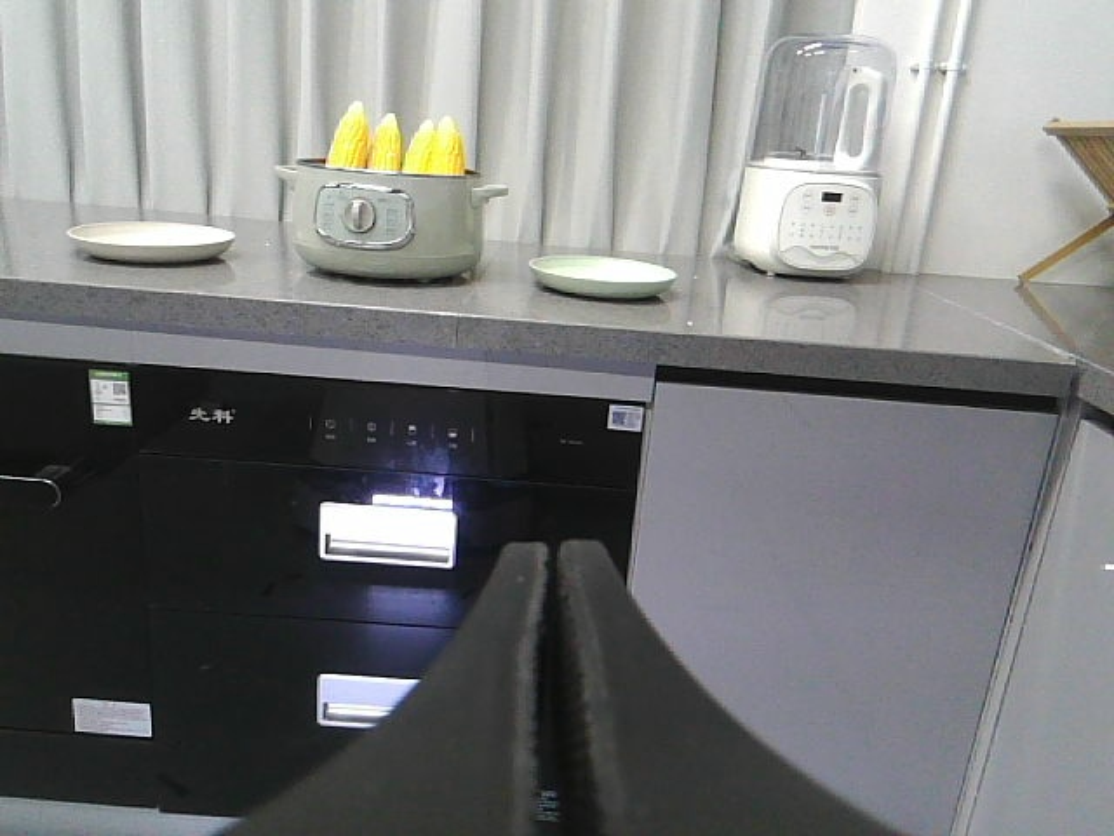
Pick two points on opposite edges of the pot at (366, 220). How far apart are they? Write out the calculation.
Real span ≈ 23.4 cm
Opposite edges: (293, 215), (480, 229)
Span in the image = √((480 − 293)² + (229 − 215)²) = 188 px
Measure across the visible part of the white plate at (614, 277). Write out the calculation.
Real span ≈ 17.8 cm
Opposite edges: (534, 272), (673, 281)
Span in the image = √((673 − 534)² + (281 − 272)²) = 139 px
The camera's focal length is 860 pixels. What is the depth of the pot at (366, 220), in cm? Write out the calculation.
Depth = focal length × real span ÷ span in the image = 860 × 23.4 ÷ 188 = 107.0 cm
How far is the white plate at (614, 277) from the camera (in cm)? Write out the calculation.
Depth = focal length × real span ÷ span in the image = 860 × 17.8 ÷ 139 = 110.1 cm
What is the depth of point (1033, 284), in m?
1.507
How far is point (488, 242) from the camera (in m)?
1.523
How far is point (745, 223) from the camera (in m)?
1.428
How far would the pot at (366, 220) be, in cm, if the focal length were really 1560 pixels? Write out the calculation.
Depth = focal length × real span ÷ span in the image = 1560 × 23.4 ÷ 188 = 194.2 cm
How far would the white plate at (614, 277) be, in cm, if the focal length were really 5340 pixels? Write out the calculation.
Depth = focal length × real span ÷ span in the image = 5340 × 17.8 ÷ 139 = 683.8 cm
